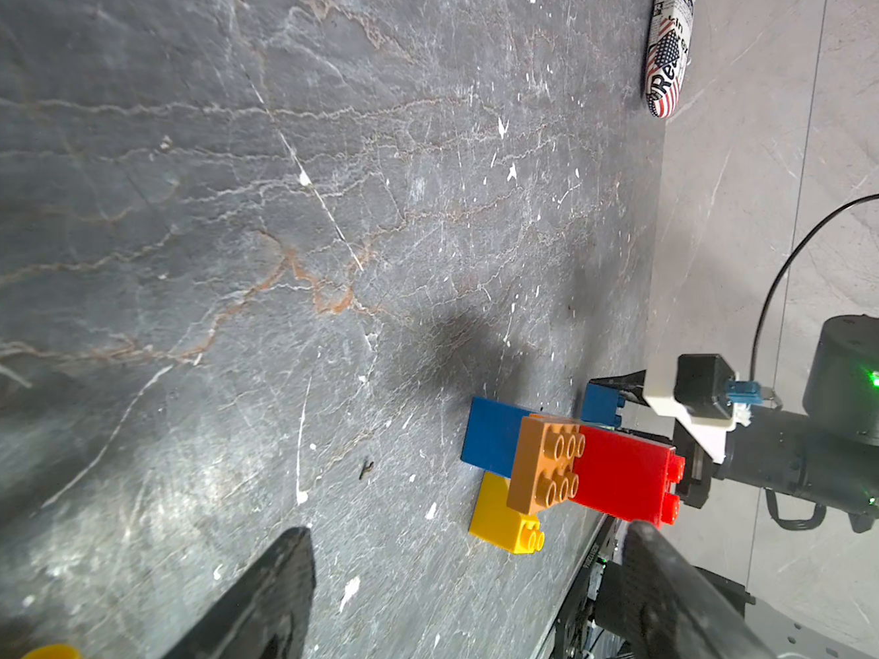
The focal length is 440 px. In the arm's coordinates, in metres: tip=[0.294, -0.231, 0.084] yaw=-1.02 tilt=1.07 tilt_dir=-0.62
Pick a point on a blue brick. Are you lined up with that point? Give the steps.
Blue brick: pixel (492, 430)
Spot straight below the gripper: (268, 474)
Gap right in the picture ≈ 0.115 m
Gap up in the picture ≈ -0.025 m, after correcting for the viewing angle (in raw pixels, the point is above the landing spot)
Picture right, in the arm's axes = (cos(yaw), sin(yaw)) = (cos(-1.02), sin(-1.02)) = (0.523, -0.852)
Picture up, in the arm's axes = (-sin(yaw), cos(yaw)) = (0.852, 0.523)
Move = gap right × picture right + gap up × picture up = 0.115 × (0.523, -0.852) + (-0.025) × (0.852, 0.523) = (0.039, -0.111) m
Goal = tip + move = (0.294, -0.231) + (0.039, -0.111) = (0.333, -0.342) m
Distance to move = √(0.039² + (-0.111)²) = 0.118 m
Lined up (within 0.02 m)? 0.118 ≥ 0.02, so no
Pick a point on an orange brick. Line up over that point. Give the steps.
Orange brick: pixel (550, 441)
Spot straight below the gripper: (268, 474)
Gap right in the picture ≈ 0.073 m
Gap up in the picture ≈ -0.005 m, after correcting for the viewing angle (in raw pixels, the point is above the landing spot)
Picture right, in the arm's axes = (cos(yaw), sin(yaw)) = (cos(-1.02), sin(-1.02)) = (0.523, -0.852)
Picture up, in the arm's axes = (-sin(yaw), cos(yaw)) = (0.852, 0.523)
Move = gap right × picture right + gap up × picture up = 0.073 × (0.523, -0.852) + (-0.005) × (0.852, 0.523) = (0.034, -0.065) m
Goal = tip + move = (0.294, -0.231) + (0.034, -0.065) = (0.328, -0.296) m
Distance to move = √(0.034² + (-0.065)²) = 0.073 m
Lined up before the move (within 0.02 m)? 0.073 ≥ 0.02, so no
